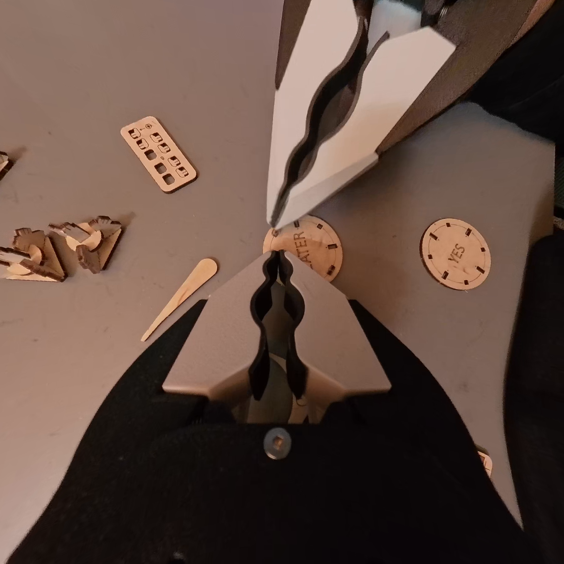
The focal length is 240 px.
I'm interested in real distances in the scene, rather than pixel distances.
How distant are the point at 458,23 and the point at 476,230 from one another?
13.2 cm

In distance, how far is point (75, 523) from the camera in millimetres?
40

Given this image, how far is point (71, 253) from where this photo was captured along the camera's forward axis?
0.14 metres

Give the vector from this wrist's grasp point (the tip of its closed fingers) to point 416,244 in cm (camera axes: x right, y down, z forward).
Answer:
(9.6, -1.2, 1.6)

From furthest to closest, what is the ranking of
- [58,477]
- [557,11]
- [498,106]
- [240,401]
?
[498,106] → [557,11] → [58,477] → [240,401]

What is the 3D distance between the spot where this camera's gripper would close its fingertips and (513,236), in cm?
17.9

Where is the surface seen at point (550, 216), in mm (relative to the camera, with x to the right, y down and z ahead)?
(213, -52, 188)

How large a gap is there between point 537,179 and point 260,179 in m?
0.23

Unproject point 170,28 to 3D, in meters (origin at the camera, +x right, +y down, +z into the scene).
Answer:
(-0.083, -0.189, 0.177)

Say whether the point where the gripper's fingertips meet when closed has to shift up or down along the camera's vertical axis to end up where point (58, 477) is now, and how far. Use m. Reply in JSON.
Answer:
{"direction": "down", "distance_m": 0.111}

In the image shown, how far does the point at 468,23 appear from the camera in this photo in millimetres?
83

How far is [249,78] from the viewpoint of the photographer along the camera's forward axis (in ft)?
0.58

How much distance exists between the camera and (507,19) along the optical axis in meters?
0.08

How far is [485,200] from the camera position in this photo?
183 mm

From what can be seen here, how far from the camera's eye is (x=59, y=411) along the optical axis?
0.12 metres

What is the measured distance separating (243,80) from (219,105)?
29 millimetres

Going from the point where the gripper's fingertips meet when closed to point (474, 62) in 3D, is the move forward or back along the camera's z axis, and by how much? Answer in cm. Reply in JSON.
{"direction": "back", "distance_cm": 6.7}

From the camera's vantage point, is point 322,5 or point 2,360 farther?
point 2,360

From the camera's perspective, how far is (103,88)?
161 mm

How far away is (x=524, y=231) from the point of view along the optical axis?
0.18 m

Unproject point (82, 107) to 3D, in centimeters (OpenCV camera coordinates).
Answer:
(-13.2, -11.5, 15.6)

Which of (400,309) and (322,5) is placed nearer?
(322,5)

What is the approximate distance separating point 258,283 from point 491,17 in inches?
4.91

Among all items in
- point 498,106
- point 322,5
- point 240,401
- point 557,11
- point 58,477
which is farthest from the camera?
point 498,106

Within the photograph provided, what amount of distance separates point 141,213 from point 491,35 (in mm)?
179

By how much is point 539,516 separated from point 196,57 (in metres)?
0.37

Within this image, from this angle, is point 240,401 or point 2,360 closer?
point 240,401
